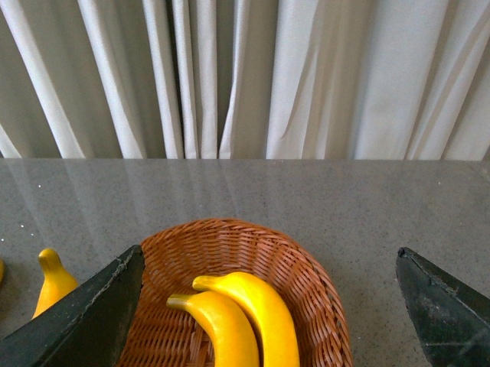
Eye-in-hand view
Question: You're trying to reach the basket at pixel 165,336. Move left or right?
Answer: left

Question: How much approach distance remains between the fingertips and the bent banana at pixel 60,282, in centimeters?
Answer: 13.5 cm

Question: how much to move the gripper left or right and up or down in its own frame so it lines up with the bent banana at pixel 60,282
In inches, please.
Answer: 7.6 in to the left, then 6.4 in down

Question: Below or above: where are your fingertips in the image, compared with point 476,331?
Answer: above

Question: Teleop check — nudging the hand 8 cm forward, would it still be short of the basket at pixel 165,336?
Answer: yes

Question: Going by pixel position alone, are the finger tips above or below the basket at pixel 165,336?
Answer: above

